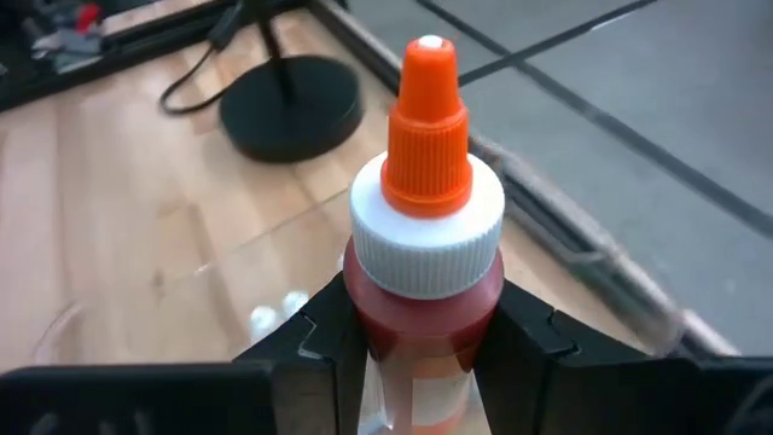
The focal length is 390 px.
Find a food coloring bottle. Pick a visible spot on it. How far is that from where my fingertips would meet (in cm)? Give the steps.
Where the fingertips would meet: pixel (422, 281), depth: about 10.9 cm
Food coloring bottle: pixel (422, 206), depth: about 6.2 cm
Forward = object depth - fingertip depth = 6.2 - 10.9 = -4.7 cm
Right of the fingertips: about -0.5 cm
Down from the fingertips: about -2.0 cm
Total distance = sqrt(forward^2 + right^2 + down^2) = sqrt((-4.7)^2 + (-0.5)^2 + (-2.0)^2) = 5.1 cm
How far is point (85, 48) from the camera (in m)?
0.513
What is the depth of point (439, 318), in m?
0.071
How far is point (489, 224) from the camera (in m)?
0.062
